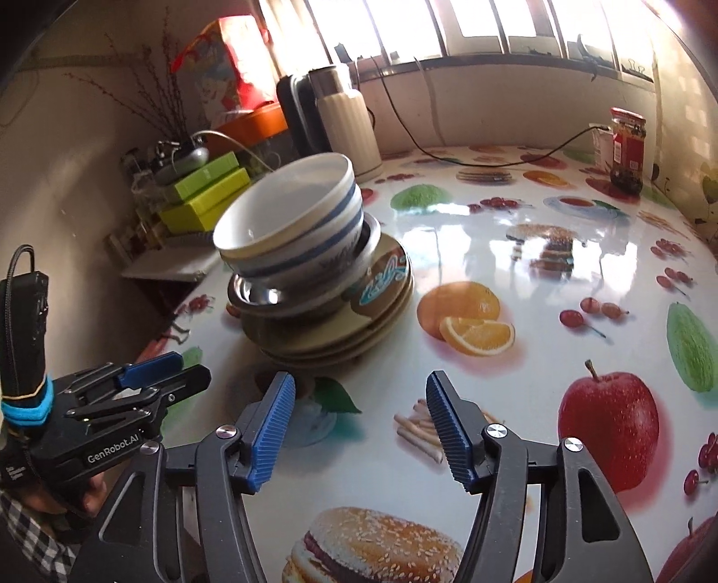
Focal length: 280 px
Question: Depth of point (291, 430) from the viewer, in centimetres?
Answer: about 16.9 cm

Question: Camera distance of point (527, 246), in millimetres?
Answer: about 230 mm

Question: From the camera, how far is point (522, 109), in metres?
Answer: about 0.407 m

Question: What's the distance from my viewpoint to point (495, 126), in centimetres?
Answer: about 46.8 cm

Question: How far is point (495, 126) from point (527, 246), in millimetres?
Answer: about 440 mm

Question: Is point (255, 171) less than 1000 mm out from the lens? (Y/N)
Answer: Y

